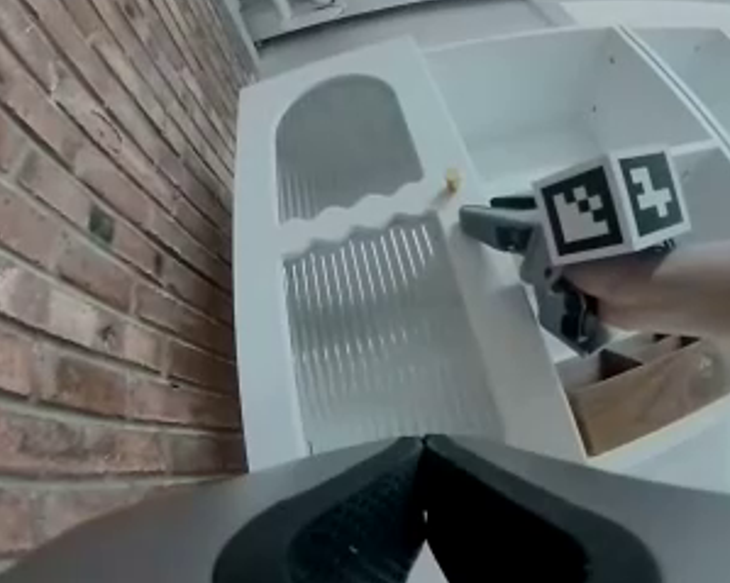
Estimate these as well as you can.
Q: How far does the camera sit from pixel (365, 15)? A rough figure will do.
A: It's 1.16 m away.
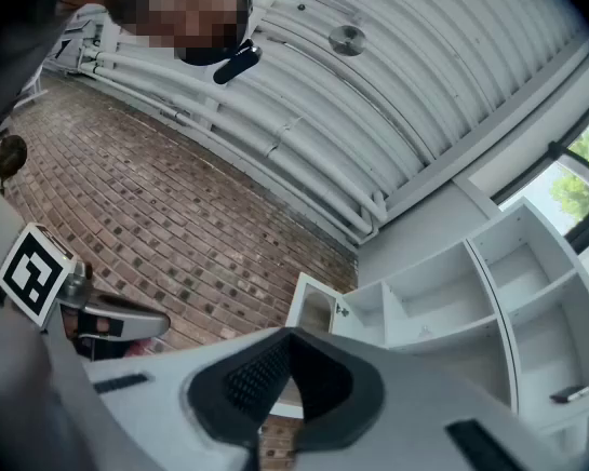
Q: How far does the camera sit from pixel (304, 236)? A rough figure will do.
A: It's 1.20 m away.
